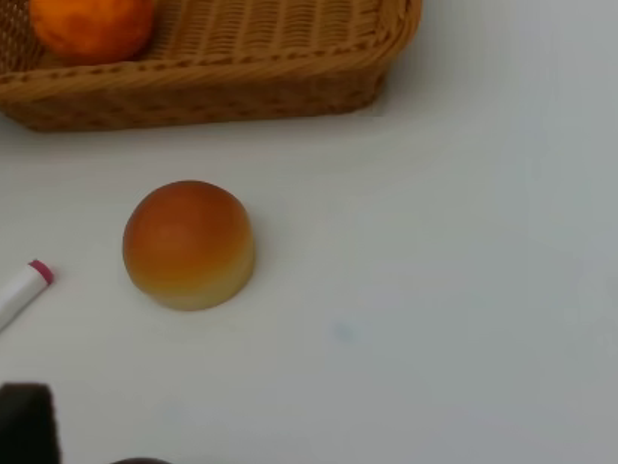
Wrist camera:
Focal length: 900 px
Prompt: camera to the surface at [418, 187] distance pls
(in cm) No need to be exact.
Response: 49 cm

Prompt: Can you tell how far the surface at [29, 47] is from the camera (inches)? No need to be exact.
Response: 24 in

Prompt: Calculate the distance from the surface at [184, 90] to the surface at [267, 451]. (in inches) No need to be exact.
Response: 8 in

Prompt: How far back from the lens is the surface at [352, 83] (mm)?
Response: 506 mm

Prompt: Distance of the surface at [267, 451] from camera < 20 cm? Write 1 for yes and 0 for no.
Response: 0

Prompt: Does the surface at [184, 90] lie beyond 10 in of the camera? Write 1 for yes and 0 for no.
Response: 1

